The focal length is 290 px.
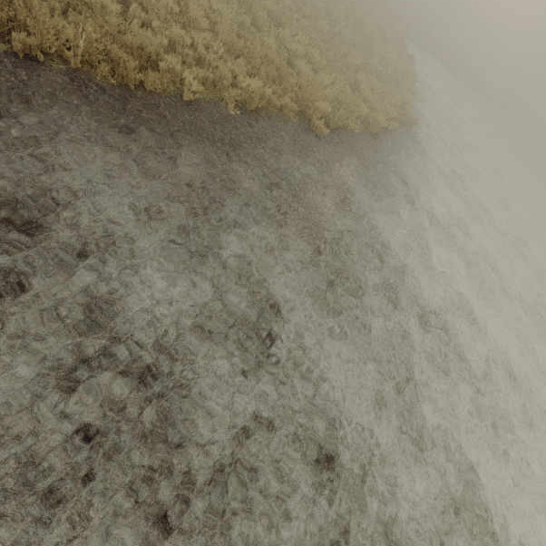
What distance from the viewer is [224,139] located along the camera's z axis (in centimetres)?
644

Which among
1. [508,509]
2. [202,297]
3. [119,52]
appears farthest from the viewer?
[508,509]

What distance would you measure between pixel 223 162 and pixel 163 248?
2.60 m

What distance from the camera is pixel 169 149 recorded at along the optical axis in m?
5.42

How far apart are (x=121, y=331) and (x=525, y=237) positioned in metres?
22.0

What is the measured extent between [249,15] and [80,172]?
30.2 feet

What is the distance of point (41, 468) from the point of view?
2.68 m

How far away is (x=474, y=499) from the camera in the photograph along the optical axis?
5.35 m

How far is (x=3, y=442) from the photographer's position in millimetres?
2632

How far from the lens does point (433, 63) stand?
3448cm

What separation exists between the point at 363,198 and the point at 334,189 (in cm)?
118

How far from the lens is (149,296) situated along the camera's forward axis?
156 inches

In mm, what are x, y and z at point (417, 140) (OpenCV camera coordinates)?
(7212, -6636, 14717)

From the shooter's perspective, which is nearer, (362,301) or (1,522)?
(1,522)

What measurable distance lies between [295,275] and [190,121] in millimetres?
3897

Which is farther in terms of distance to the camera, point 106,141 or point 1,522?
point 106,141

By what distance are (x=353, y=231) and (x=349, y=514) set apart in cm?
569

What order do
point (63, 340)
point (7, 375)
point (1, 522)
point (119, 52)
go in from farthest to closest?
1. point (119, 52)
2. point (63, 340)
3. point (7, 375)
4. point (1, 522)

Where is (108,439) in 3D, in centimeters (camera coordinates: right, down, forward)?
(-175, 177, 303)

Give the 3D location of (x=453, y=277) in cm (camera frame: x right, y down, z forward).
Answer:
(575, 13, 939)

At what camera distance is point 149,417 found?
3309mm

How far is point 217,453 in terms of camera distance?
3502 millimetres
